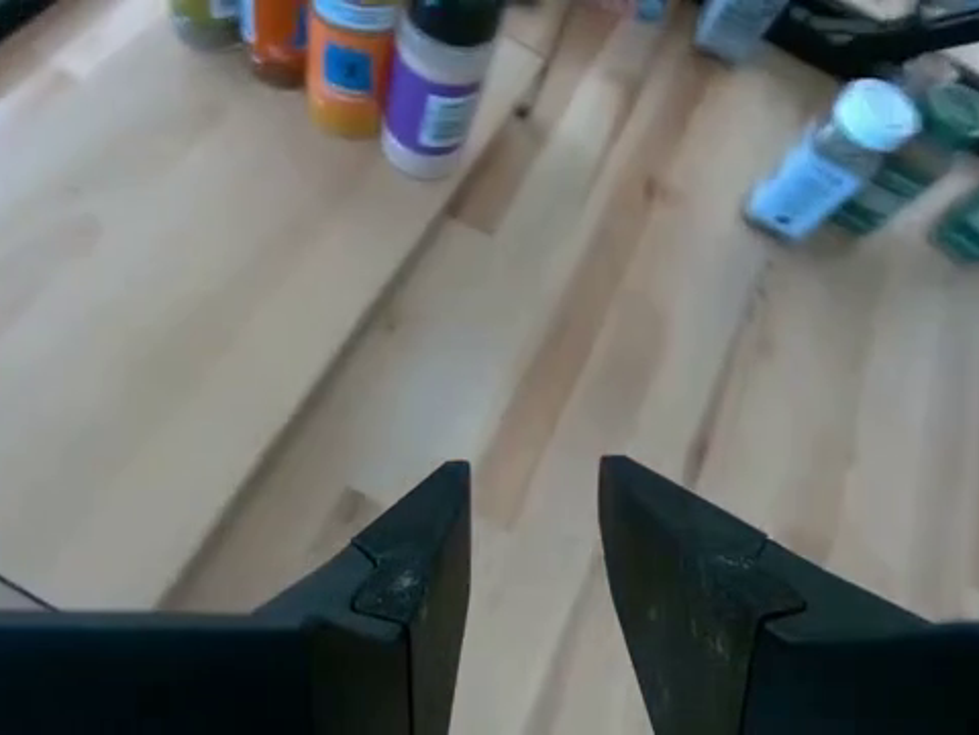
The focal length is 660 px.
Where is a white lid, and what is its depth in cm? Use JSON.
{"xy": [878, 119], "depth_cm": 38.8}
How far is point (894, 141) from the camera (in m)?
0.387
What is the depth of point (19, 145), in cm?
32.4
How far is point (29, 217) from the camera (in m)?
0.311
